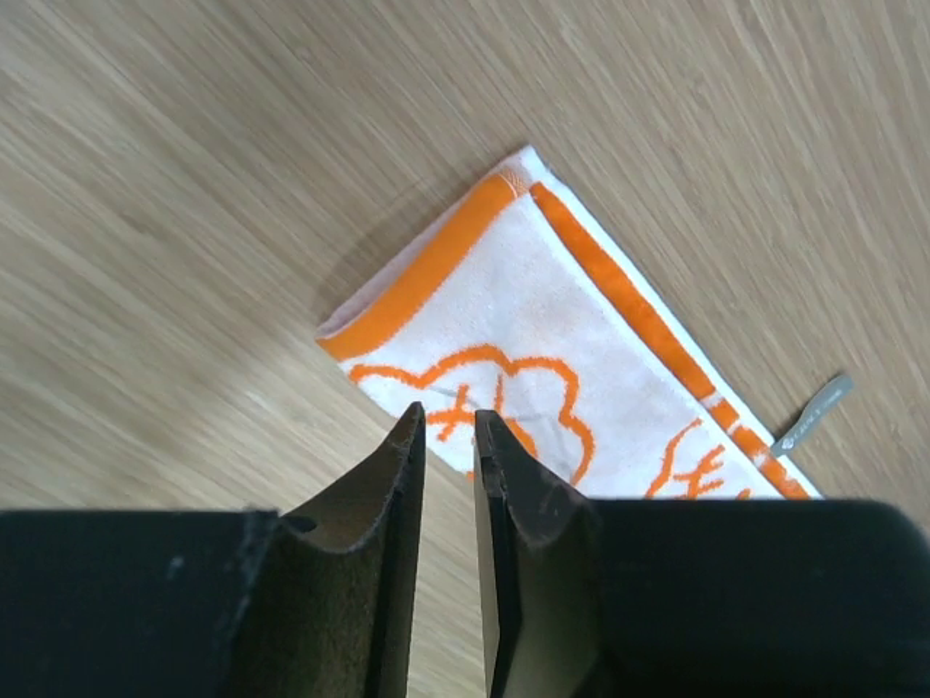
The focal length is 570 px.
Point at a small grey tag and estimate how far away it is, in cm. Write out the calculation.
Position in the image: (831, 393)
Edge pixels: (772, 455), (849, 375)
Apparent size = sqrt((849 - 772)^2 + (455 - 375)^2) = 111 px
Actual size ≈ 6.6 cm
Distance from the camera = focal length * actual size / apparent size = 570 * 6.6 / 111 = 33.9 cm
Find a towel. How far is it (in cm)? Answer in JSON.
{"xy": [512, 311], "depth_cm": 26.5}
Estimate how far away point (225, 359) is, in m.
0.240
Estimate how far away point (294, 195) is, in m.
0.225
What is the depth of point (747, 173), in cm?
27.4
